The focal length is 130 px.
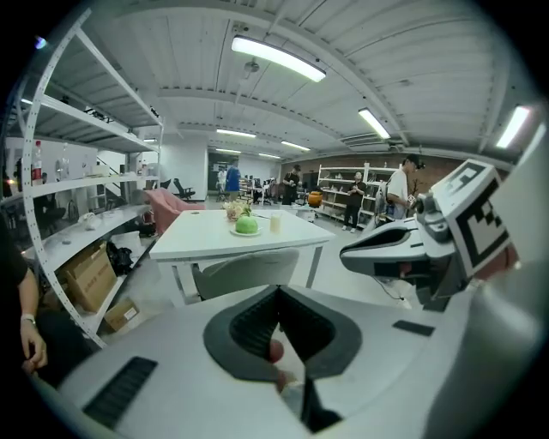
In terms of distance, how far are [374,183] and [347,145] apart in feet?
4.995

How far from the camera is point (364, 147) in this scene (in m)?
3.213

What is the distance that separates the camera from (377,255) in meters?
0.116

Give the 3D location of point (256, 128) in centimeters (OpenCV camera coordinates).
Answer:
(-67.0, -315.7, 381.3)

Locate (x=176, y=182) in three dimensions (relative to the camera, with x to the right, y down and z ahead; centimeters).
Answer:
(-378.4, -147.2, 409.6)

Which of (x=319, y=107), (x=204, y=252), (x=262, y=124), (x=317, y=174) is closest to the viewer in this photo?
(x=204, y=252)

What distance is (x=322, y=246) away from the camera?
68.2 centimetres

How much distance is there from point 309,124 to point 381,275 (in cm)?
396.0

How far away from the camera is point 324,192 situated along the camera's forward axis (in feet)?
15.302

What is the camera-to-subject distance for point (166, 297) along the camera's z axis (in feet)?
2.780

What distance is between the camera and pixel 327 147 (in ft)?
14.974

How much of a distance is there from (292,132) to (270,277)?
4.770 meters

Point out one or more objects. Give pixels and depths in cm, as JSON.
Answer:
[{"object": "chair", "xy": [249, 269], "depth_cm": 37.0}]

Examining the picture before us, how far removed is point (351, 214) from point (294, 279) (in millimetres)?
2943

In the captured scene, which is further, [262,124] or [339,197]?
[339,197]

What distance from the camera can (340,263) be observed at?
1.774 meters

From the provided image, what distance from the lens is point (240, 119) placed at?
321.6 centimetres

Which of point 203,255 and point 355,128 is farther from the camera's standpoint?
point 355,128
